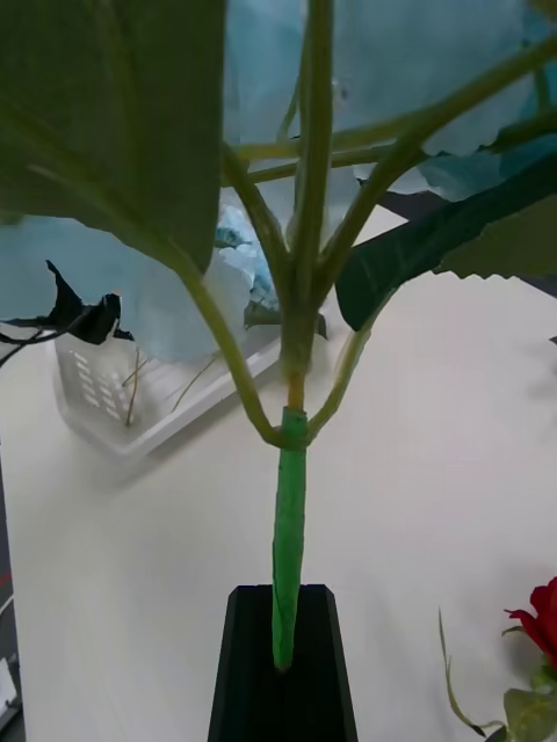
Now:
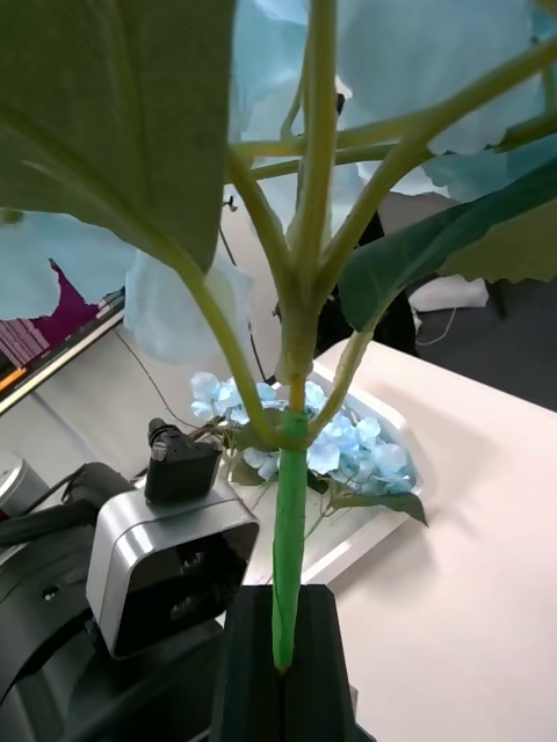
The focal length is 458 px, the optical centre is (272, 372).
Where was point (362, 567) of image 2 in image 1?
[272, 376]
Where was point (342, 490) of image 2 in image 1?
[257, 309]
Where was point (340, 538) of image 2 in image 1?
[255, 352]
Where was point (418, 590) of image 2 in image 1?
[315, 392]
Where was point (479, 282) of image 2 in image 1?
hidden
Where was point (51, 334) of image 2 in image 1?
out of view
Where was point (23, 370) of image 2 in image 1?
out of view
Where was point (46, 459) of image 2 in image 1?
out of view
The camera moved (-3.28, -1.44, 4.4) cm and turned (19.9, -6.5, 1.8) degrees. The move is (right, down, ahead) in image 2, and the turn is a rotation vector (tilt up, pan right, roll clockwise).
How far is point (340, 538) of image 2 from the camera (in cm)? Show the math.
In image 1: (255, 352)
Lens distortion: small
With the camera's turn undone = (255, 352) rotated by (-19.9, 6.5, -1.8) degrees = (310, 516)
Disparity in x = 310 - 340 = -30 px
Pixels from centre = 310 - 272 = 38 px
Depth = (focal length · move right - pixels from centre · move ahead) / disparity = (458 · (-3.28) - 38 · 4.4) / (-30) = (-1502.24 - 167.2) / (-30) = -1669.44 / (-30) = 55.6 cm
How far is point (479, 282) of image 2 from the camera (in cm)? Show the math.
In image 1: hidden, so can't triangulate
Depth by eye ≈ 214.3 cm
